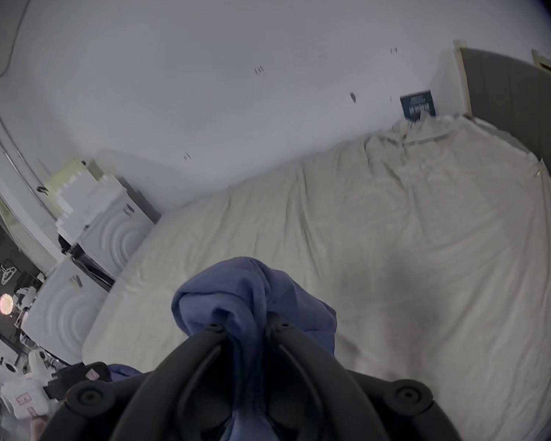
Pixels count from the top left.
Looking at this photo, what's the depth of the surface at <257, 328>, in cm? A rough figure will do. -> 9
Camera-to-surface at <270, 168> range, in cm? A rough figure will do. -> 114
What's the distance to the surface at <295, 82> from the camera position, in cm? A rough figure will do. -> 82
